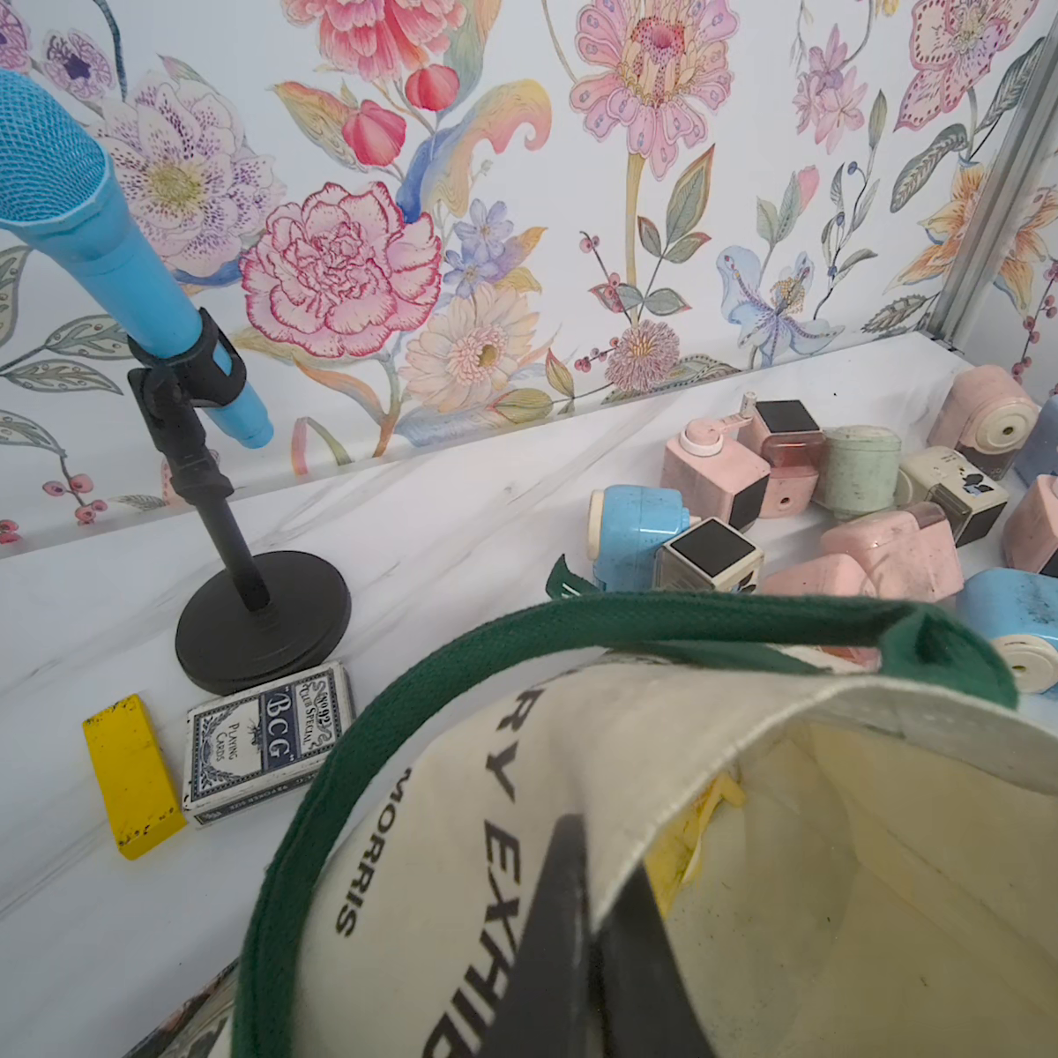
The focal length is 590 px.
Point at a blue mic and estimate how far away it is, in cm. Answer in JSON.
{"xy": [32, 167], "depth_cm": 21.6}
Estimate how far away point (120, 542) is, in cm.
47.0
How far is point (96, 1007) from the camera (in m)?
0.274
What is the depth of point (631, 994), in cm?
6.3
